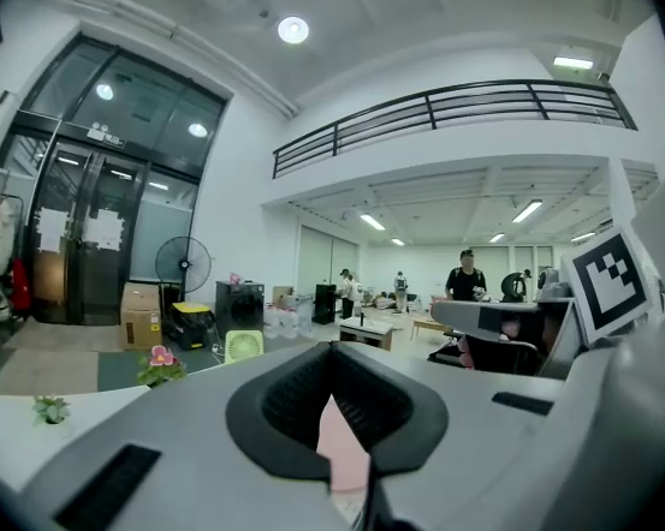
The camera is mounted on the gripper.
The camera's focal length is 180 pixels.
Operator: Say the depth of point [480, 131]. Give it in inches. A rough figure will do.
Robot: Estimated at 68 in.
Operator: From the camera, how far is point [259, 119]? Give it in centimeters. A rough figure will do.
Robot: Maybe 369 cm.
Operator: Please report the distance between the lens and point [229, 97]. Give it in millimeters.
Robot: Its depth is about 3093 mm.
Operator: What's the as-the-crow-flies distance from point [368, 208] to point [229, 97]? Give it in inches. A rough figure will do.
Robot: About 184 in.
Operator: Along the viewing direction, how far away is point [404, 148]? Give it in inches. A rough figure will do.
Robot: Estimated at 92 in.
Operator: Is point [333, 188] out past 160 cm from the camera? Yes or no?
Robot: Yes.
